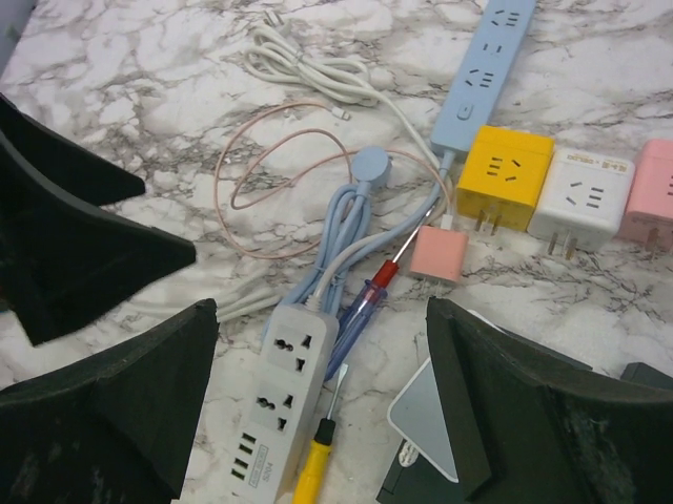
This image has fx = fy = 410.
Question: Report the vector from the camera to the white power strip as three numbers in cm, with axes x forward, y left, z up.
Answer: (32.5, 5.1, -14.1)

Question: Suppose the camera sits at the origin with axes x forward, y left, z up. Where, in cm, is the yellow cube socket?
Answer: (31.6, -13.0, 7.1)

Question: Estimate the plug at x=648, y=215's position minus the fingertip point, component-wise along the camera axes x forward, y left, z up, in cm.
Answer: (13.2, -21.9, 4.7)

